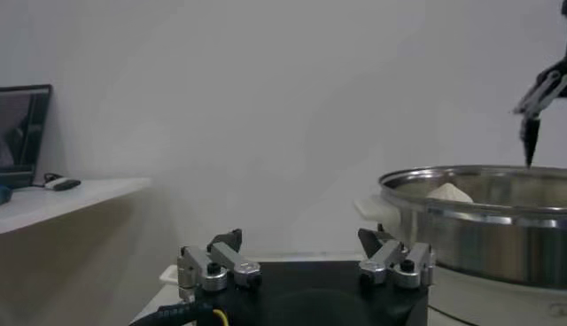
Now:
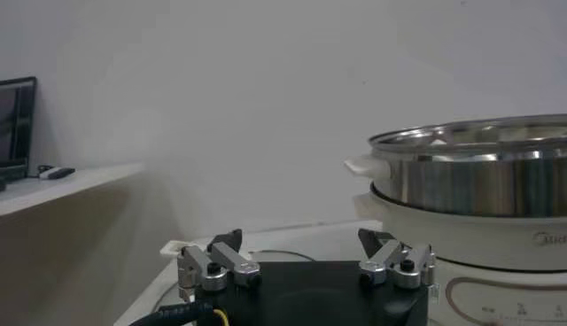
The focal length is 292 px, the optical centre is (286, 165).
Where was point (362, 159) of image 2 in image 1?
[372, 201]
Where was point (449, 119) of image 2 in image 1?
[459, 156]
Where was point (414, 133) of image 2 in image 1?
[425, 173]
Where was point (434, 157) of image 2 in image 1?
[445, 212]
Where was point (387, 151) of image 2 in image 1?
[398, 197]
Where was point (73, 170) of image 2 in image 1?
[79, 182]
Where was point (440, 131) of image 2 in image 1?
[451, 173]
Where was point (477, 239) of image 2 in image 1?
[487, 301]
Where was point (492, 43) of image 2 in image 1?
[506, 84]
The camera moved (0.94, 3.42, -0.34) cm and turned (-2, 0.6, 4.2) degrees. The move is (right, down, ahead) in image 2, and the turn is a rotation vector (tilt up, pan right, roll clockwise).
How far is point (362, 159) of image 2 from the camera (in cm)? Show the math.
Match in image 1: (372, 201)
Lens distortion: small
Without the rotation = (372, 201) rotated by (2, -0.6, -4.2) degrees = (370, 184)
Disparity in y = 184 − 159 = 25 px
Pixels from centre = 184 − 165 = 19 px
Depth = (focal length × move down − pixels from centre × move ahead) / disparity = (292 × 3.42 − 19 × (-0.34)) / 25 = (998.64 − (-6.46)) / 25 = 1005.1 / 25 = 40.2 cm
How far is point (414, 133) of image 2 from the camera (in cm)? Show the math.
Match in image 1: (425, 173)
Lens distortion: small
Without the rotation = (425, 173) rotated by (2, -0.6, -4.2) degrees = (421, 153)
Disparity in y = 153 − 133 = 20 px
Pixels from centre = 153 − 165 = -12 px
Depth = (focal length × move down − pixels from centre × move ahead) / disparity = (292 × 3.42 − (-12) × (-0.34)) / 20 = (998.64 − 4.08) / 20 = 994.56 / 20 = 49.7 cm
